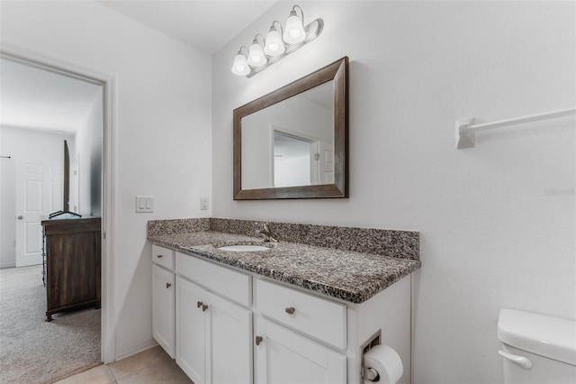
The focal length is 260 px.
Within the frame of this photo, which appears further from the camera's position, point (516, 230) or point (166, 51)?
point (166, 51)

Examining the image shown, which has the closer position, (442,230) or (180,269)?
(442,230)

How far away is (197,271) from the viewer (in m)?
1.37

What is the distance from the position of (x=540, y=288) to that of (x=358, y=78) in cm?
108

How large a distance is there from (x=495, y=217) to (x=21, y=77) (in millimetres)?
3978

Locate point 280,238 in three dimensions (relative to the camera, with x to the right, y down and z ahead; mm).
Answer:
(-47, 286, 1629)

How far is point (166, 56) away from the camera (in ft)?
6.61

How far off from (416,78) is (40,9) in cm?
204

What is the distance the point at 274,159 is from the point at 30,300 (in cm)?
315

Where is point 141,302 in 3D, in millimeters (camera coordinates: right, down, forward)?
(-1032, 778, 1863)

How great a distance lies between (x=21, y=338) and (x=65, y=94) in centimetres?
254

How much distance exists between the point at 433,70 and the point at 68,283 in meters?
3.31

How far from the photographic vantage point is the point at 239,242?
1.61 meters

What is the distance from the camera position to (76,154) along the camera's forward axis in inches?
182

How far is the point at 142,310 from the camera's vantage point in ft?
6.12

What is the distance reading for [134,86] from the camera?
6.05 ft

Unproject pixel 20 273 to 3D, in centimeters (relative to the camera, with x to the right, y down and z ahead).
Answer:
(-391, 119, 386)

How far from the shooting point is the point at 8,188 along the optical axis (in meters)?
4.30

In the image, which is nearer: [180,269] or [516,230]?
[516,230]

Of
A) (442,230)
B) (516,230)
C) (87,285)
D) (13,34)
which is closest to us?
(516,230)

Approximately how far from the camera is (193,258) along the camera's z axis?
4.57ft

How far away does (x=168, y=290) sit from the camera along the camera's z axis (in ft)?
5.39

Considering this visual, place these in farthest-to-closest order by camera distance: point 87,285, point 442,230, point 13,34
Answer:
1. point 87,285
2. point 13,34
3. point 442,230
